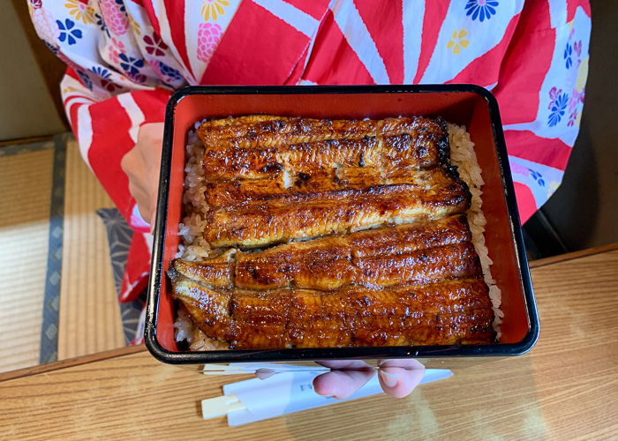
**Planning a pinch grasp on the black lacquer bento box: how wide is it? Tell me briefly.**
In reality, the black lacquer bento box is 19.0 cm wide.

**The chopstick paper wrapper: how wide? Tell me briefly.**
The chopstick paper wrapper measures 3.0 cm across.

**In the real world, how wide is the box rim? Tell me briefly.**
The span of the box rim from edge to edge is 17.0 cm.

